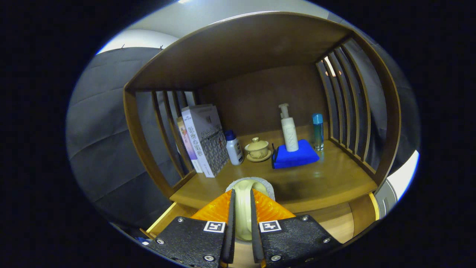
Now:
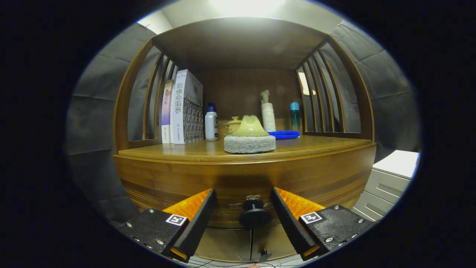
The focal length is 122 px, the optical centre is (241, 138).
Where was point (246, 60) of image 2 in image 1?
[252, 66]
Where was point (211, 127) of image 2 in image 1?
[234, 155]
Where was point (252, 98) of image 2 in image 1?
[272, 105]
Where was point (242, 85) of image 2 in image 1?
[257, 93]
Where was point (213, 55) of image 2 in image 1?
[209, 73]
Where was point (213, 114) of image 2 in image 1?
[233, 142]
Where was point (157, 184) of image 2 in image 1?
hidden
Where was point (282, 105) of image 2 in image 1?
[306, 108]
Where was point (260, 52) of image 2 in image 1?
[264, 55]
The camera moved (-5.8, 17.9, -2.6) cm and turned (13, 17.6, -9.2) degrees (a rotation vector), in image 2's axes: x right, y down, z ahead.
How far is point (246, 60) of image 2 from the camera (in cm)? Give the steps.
Same point in image 1: (252, 66)
Lens distortion: too large to triangulate
Depth ≈ 40.0 cm
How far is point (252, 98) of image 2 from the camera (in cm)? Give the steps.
Same point in image 1: (272, 105)
Lens distortion: too large to triangulate
Depth ≈ 50.3 cm
